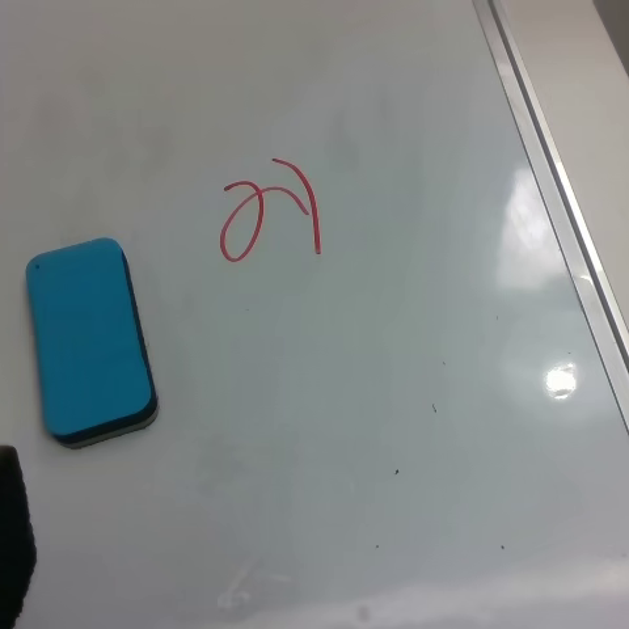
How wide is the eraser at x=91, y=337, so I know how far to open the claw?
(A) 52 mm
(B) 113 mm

A

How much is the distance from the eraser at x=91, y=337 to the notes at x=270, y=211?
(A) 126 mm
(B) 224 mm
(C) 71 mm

A

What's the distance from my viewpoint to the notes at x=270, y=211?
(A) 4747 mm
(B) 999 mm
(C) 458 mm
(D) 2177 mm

C

